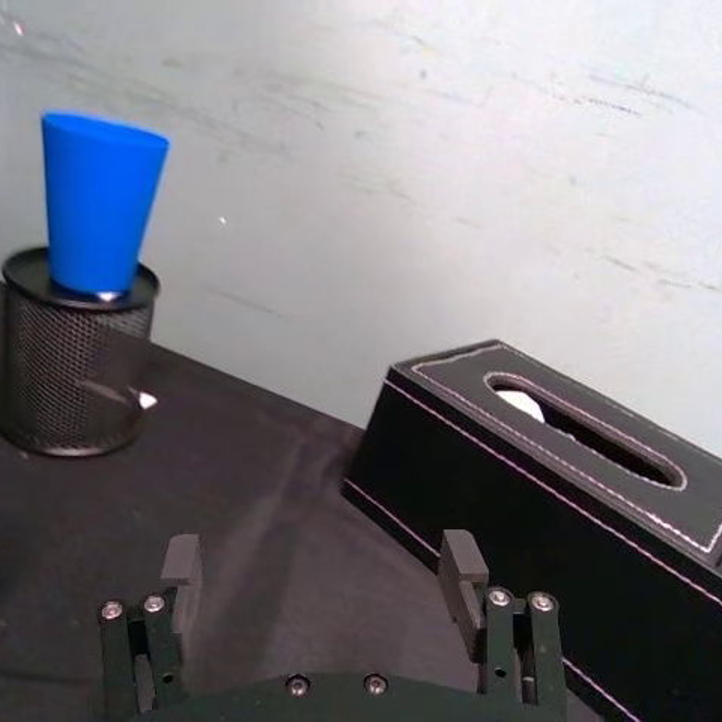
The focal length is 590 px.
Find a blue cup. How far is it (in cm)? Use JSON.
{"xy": [103, 164], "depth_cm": 27.8}
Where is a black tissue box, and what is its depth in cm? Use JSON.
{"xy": [590, 507], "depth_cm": 26.4}
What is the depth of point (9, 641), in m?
0.234
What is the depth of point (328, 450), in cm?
41.5
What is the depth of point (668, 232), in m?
0.557
